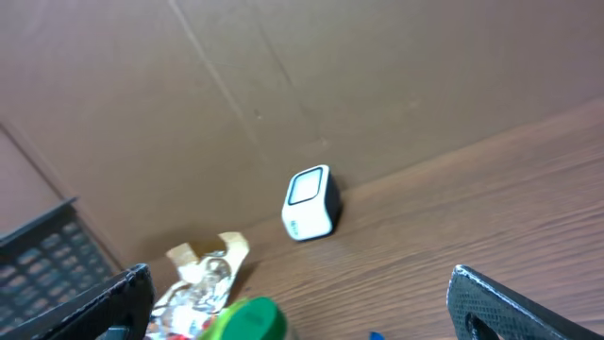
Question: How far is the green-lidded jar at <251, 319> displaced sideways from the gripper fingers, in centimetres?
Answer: left 5.0

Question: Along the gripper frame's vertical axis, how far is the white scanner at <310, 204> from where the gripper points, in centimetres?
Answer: down 20.7

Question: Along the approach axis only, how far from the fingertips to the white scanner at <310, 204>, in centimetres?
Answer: 38.8

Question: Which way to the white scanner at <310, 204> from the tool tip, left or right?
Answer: right

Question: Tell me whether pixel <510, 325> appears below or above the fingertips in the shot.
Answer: below

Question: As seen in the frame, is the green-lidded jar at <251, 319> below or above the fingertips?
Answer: below

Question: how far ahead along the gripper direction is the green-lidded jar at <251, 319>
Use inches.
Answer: 5.8

